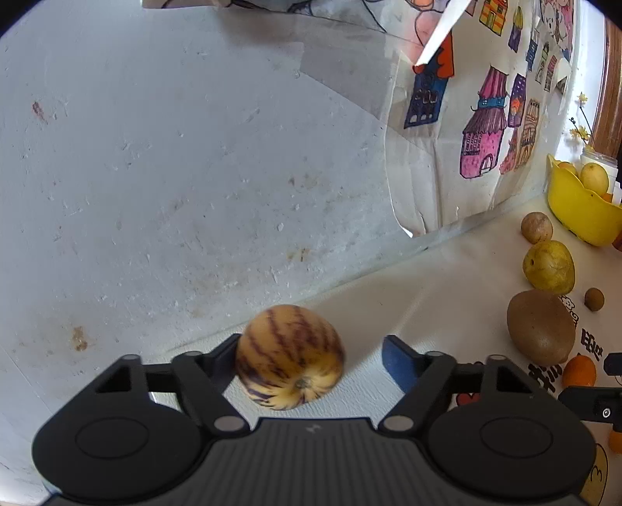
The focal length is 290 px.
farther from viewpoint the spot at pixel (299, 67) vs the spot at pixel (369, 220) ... spot at pixel (369, 220)
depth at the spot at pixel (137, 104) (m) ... 0.082
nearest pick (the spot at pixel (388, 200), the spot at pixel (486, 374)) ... spot at pixel (486, 374)
